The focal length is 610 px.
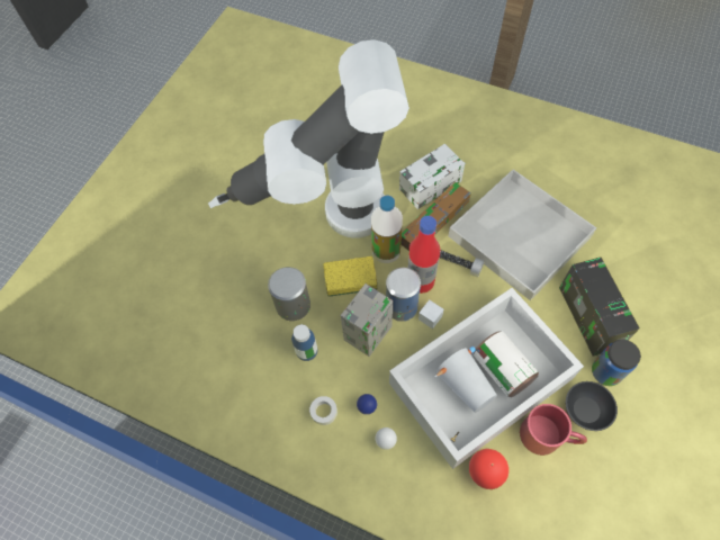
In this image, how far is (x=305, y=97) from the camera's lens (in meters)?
1.58

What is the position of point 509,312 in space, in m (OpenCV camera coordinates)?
(0.307, 0.087, 1.265)

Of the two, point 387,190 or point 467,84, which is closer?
point 387,190

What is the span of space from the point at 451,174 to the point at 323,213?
303 millimetres

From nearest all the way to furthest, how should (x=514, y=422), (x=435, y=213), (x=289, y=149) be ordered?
(x=289, y=149) → (x=514, y=422) → (x=435, y=213)

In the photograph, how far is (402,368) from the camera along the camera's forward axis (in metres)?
1.15

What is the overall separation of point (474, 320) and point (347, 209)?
0.36 meters

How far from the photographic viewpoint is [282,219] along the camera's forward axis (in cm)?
140.3

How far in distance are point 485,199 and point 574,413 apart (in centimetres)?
50.0

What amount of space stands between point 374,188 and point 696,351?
0.72m

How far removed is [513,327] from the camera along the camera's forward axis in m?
1.26

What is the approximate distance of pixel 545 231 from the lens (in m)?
1.36

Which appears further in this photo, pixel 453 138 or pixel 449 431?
pixel 453 138

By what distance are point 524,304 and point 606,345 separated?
0.17 meters

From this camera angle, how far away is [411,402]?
113.2 cm

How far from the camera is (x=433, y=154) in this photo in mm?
1391

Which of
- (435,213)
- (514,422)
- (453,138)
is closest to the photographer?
(514,422)

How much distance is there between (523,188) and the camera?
141.9 centimetres

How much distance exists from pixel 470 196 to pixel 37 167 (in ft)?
6.34

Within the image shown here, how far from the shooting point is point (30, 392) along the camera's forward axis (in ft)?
2.71

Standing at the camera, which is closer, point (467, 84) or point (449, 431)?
point (449, 431)

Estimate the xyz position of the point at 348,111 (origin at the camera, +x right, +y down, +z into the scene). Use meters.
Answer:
(-0.020, -0.265, 1.031)

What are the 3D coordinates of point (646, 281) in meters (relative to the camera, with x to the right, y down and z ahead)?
(0.607, 0.025, 1.303)
